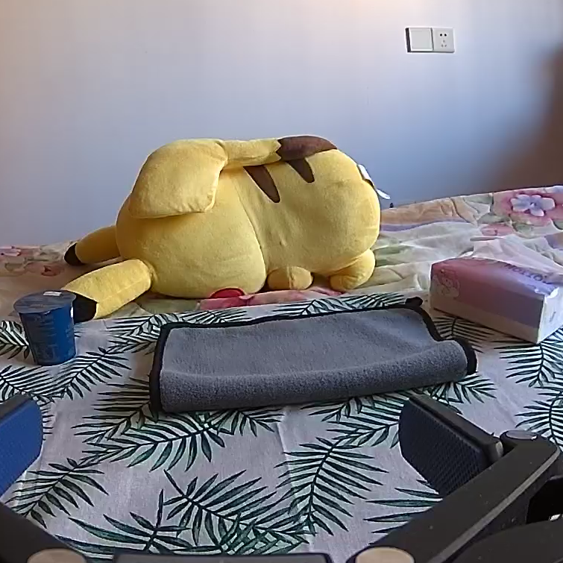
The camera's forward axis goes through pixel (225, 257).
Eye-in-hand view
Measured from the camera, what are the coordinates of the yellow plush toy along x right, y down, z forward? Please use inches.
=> (-0.7, -3.1, 29.9)
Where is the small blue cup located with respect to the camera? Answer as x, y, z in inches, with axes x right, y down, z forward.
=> (-7.3, 1.7, 22.0)
